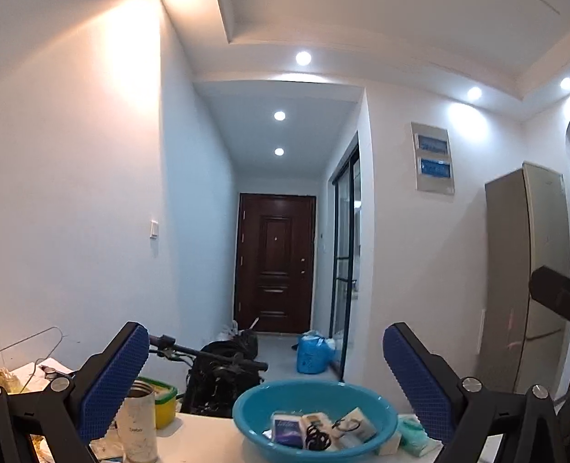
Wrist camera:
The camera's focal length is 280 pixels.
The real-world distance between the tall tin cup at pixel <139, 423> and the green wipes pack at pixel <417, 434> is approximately 0.55 m.
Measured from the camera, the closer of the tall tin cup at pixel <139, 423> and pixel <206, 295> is the tall tin cup at pixel <139, 423>.
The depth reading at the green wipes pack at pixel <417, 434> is 0.43 m.
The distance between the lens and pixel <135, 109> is 1.09 m.
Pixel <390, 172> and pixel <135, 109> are 1.52 m apart.
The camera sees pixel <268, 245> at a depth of 4.35 m.
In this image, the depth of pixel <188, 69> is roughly 1.68 m.
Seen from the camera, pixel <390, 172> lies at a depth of 1.73 m.
